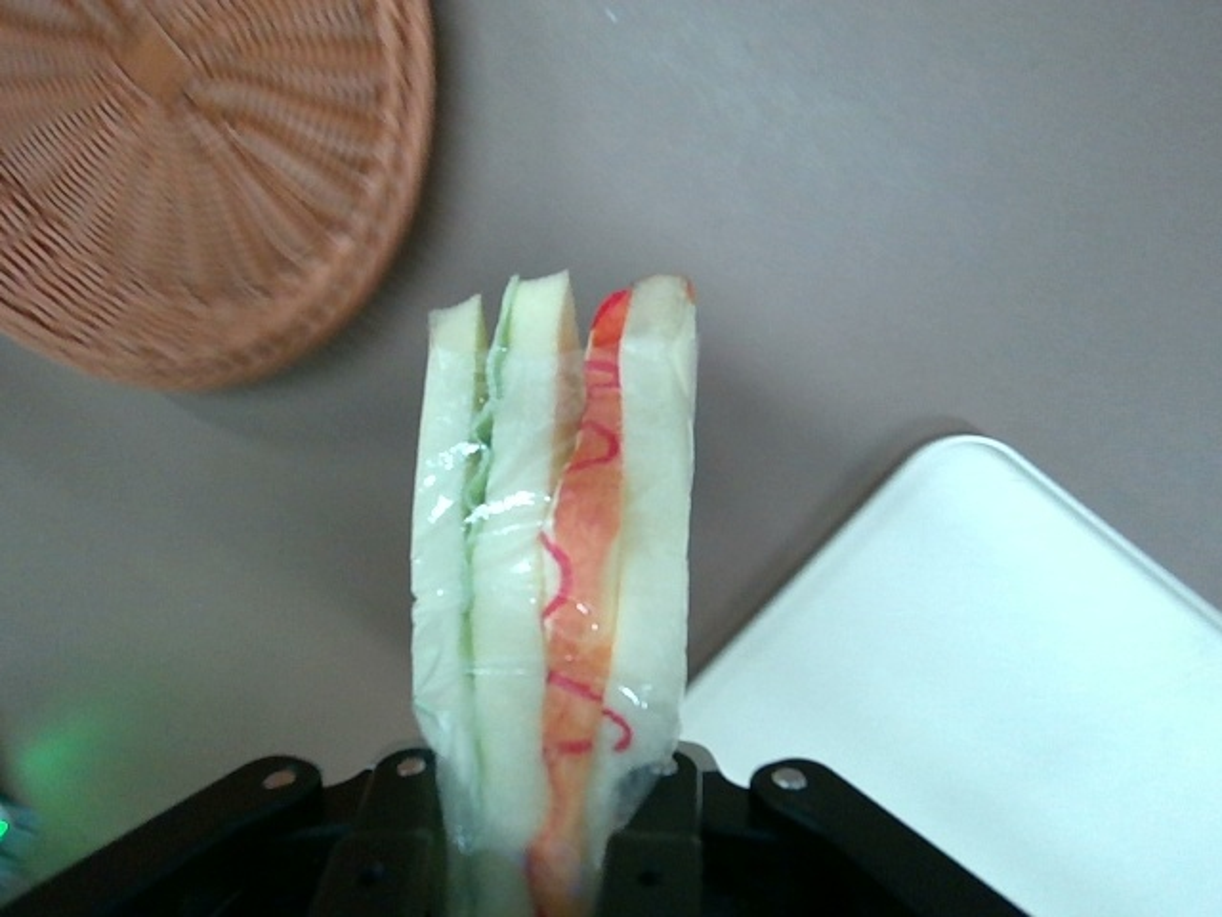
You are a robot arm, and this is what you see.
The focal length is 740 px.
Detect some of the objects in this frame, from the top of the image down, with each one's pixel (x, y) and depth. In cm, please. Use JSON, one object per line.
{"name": "brown wicker basket", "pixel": [195, 193], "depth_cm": 36.8}
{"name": "white tray", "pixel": [974, 650], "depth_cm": 41.0}

